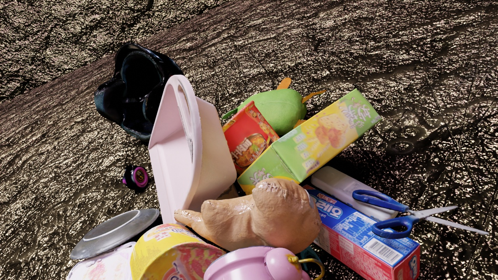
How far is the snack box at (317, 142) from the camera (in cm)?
59.4
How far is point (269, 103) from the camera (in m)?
0.79
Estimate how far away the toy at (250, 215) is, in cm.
51.0
